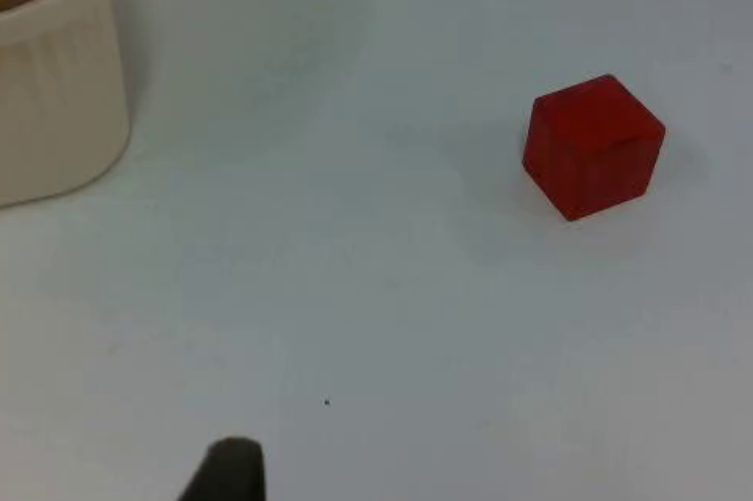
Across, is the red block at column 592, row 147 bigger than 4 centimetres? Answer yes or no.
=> yes
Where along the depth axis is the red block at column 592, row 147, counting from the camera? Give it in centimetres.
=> 49.1 centimetres
